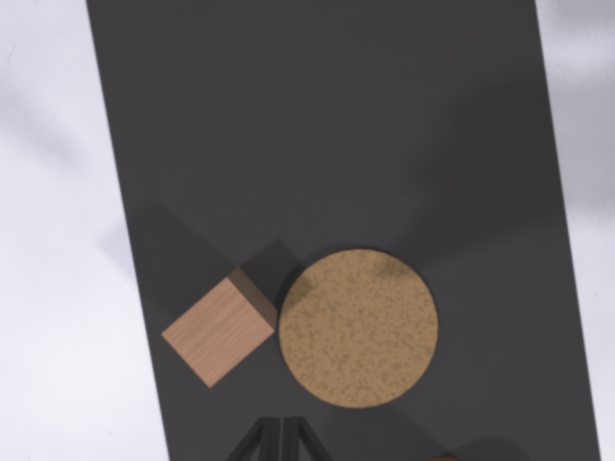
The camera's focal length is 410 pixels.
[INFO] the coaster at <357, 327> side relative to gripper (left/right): Right.
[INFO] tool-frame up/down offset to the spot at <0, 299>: Up: 2 centimetres.
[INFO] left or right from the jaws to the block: Left.
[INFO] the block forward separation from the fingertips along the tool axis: 6 centimetres.
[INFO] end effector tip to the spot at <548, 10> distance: 25 centimetres.
